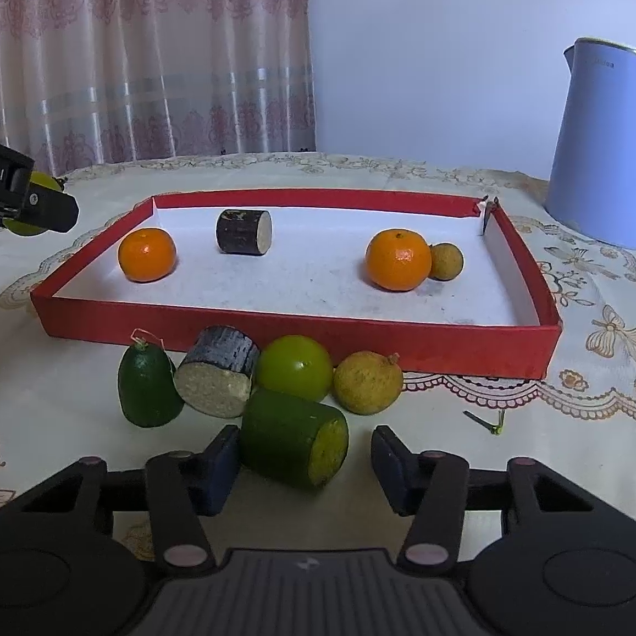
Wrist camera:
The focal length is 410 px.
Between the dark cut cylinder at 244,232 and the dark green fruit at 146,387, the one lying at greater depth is the dark cut cylinder.
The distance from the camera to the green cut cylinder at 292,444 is 14.0cm.
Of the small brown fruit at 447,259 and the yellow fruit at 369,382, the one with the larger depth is the small brown fruit.
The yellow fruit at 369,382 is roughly 3.1cm across.
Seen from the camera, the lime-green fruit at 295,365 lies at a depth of 17.0cm.
